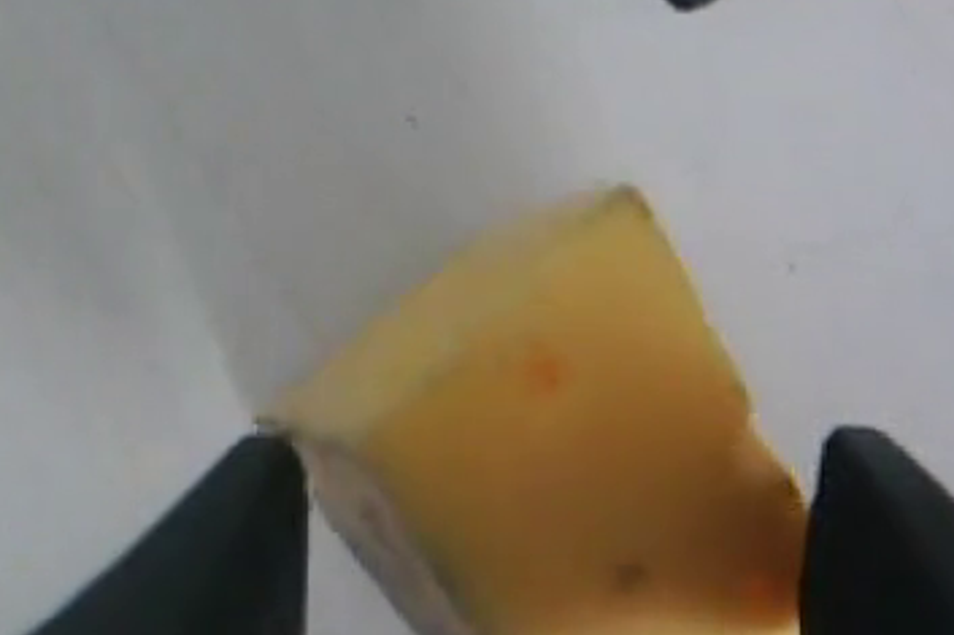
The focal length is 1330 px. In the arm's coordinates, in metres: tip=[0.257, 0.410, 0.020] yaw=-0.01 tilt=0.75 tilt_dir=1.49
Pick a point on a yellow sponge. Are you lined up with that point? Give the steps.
Yellow sponge: pixel (560, 395)
Going straight down, the gripper lands at: (562, 525)
Gap right in the image ≈ -0.002 m
Gap up in the image ≈ 0.010 m
Image right, in the arm's axes = (cos(yaw), sin(yaw)) = (cos(-0.01), sin(-0.01)) = (1.000, -0.010)
Image up, in the arm's axes = (-sin(yaw), cos(yaw)) = (0.010, 1.000)
Move = gap right × image right + gap up × image up = -0.002 × (1.000, -0.010) + 0.010 × (0.010, 1.000) = (-0.002, 0.010) m
Goal = tip + move = (0.257, 0.410) + (-0.002, 0.010) = (0.255, 0.420) m
Distance to move = √((-0.002)² + 0.010²) = 0.010 m
Lined up (within 0.02 m)? 0.010 < 0.02, so yes
